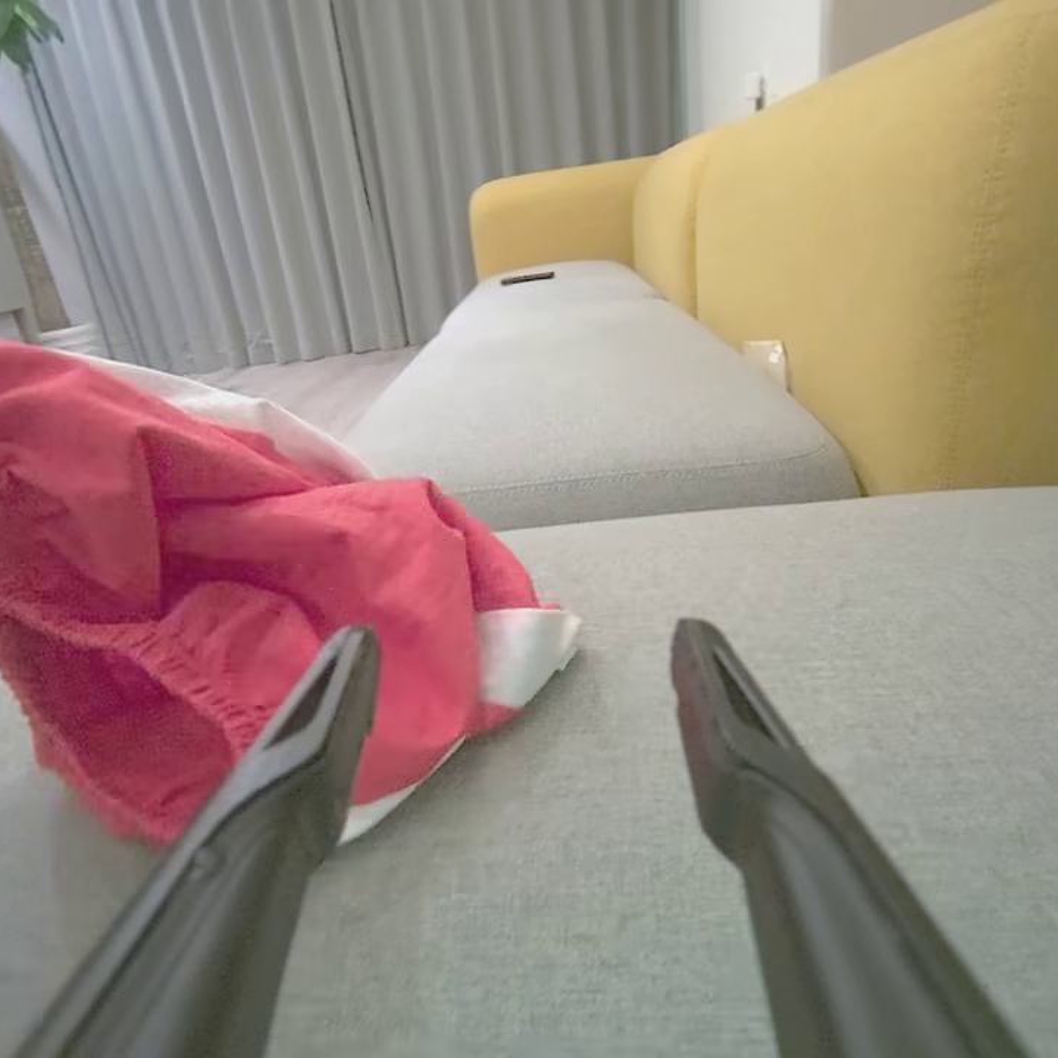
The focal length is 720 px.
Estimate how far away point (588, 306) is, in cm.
148.6
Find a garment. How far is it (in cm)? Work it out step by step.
Location: (160, 560)
Opposite edges: (6, 682), (281, 407)
Apparent size = sqrt((281 - 6)^2 + (682 - 407)^2) = 389 px
Real size ≈ 13.0 cm
Depth = focal length * real size / apparent size = 720 * 13.0 / 389 = 24.1 cm
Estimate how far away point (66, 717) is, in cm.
23.2
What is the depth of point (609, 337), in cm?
113.2
